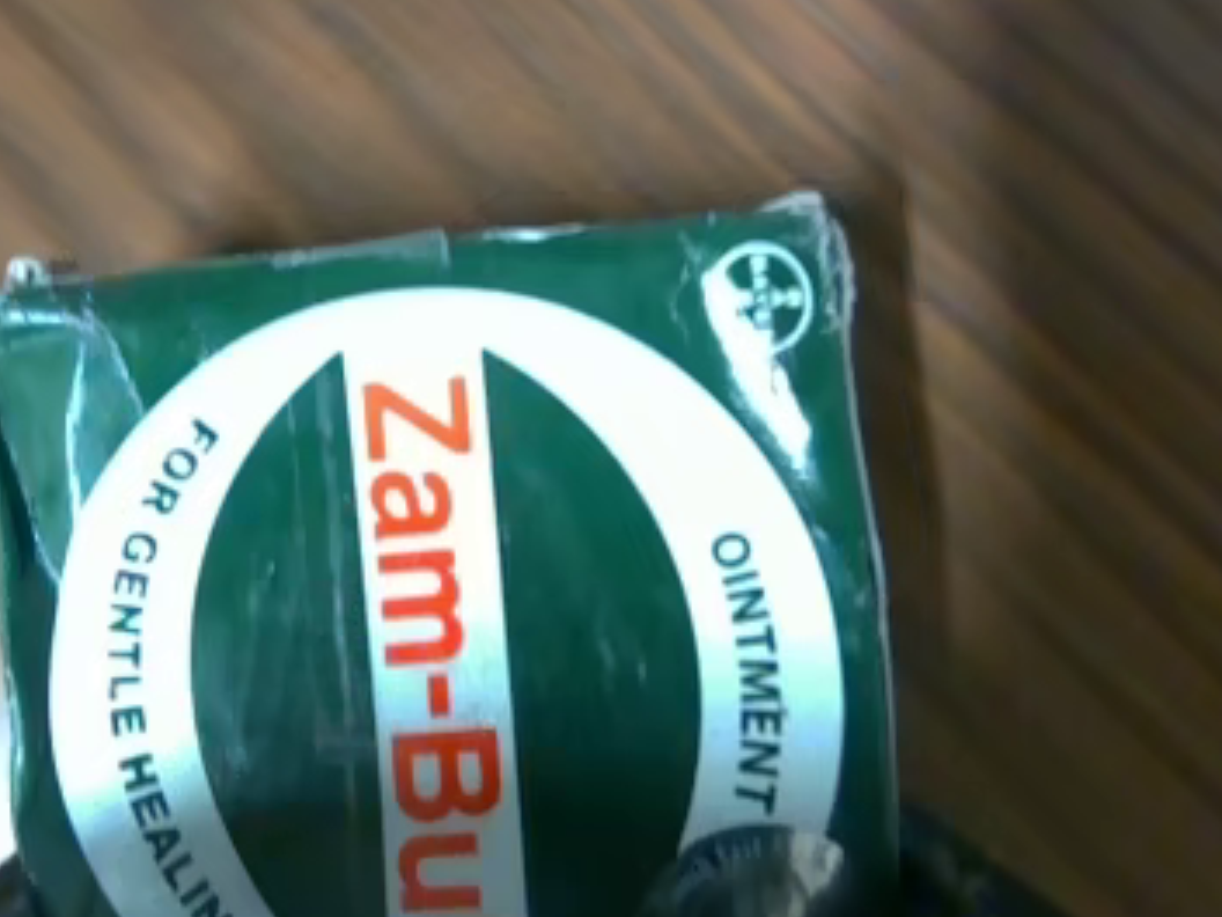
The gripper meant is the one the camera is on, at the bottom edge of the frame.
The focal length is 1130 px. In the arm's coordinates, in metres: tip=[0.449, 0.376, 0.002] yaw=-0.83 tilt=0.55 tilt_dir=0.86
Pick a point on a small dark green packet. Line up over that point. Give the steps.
Small dark green packet: pixel (442, 592)
Spot straight below the gripper: (442, 891)
Gap right in the image ≈ 0.002 m
Gap up in the image ≈ 0.024 m
Image right, in the arm's axes = (cos(yaw), sin(yaw)) = (cos(-0.83), sin(-0.83)) = (0.675, -0.738)
Image up, in the arm's axes = (-sin(yaw), cos(yaw)) = (0.738, 0.675)
Move = gap right · image right + gap up · image up = 0.002 · (0.675, -0.738) + 0.024 · (0.738, 0.675) = (0.019, 0.015) m
Target = tip + move = (0.449, 0.376) + (0.019, 0.015) = (0.468, 0.391) m
Distance to move = √(0.019² + 0.015²) = 0.024 m
Already lined up (within 0.02 m)? 0.024 ≥ 0.02, so no
